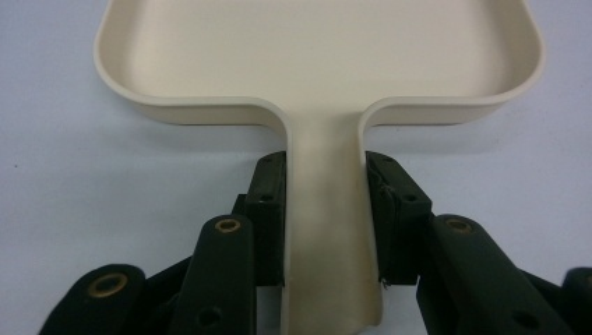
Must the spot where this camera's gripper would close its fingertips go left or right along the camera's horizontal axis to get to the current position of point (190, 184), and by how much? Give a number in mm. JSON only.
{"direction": "left", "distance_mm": 44}

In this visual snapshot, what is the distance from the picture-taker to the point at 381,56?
0.408ft

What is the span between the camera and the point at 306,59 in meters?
0.123

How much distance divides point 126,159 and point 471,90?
0.425 feet

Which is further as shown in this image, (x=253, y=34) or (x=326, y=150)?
(x=253, y=34)

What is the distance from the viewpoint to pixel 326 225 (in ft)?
0.301

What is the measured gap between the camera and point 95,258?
8.9 centimetres

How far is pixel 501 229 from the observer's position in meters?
0.093

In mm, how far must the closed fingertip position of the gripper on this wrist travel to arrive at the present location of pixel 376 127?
29

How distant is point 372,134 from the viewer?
0.107 metres

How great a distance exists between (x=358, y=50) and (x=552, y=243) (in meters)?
0.095

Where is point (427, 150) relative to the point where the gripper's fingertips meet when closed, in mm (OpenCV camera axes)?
(40, -14, 1)

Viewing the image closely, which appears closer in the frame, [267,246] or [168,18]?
[267,246]

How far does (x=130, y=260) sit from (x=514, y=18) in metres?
0.159

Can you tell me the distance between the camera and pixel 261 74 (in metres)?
0.119

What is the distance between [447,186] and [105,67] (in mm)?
119

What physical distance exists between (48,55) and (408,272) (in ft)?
0.533

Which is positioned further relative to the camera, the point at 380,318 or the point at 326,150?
the point at 326,150

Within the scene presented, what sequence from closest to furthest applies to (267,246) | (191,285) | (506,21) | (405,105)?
(191,285)
(267,246)
(405,105)
(506,21)

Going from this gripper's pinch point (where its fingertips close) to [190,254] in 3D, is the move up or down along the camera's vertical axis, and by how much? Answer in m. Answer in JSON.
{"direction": "down", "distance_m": 0.018}

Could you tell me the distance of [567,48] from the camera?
0.131 m

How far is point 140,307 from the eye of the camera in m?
0.055

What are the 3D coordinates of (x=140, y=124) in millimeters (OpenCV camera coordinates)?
(-57, -16, 111)

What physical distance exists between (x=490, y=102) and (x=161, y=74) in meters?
0.118

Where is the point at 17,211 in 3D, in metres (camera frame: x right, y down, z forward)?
(-0.101, 0.016, 0.109)

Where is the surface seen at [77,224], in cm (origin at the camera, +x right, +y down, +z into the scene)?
(-7.2, 1.9, 9.9)

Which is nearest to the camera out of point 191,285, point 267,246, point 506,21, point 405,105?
point 191,285
